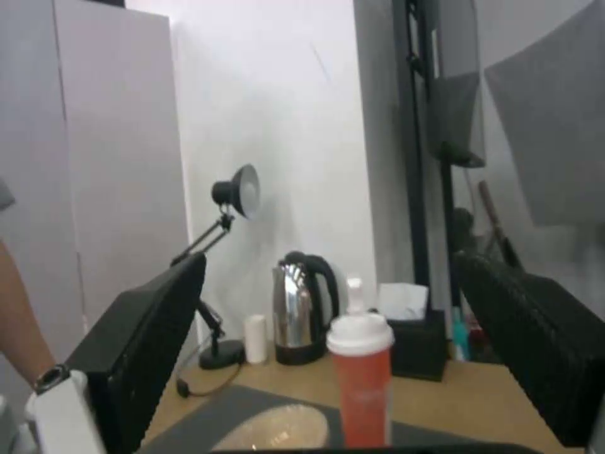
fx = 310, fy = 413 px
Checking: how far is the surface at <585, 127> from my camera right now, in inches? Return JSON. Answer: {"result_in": 48.8}
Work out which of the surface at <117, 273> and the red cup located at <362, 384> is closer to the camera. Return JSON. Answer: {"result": "red cup located at <362, 384>"}
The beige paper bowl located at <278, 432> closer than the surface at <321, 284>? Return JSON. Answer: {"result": true}
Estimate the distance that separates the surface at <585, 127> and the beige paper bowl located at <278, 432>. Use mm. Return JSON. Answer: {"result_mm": 1513}
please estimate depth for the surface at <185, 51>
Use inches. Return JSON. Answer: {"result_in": 50.4}
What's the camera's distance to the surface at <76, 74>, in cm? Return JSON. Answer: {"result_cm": 112.2}
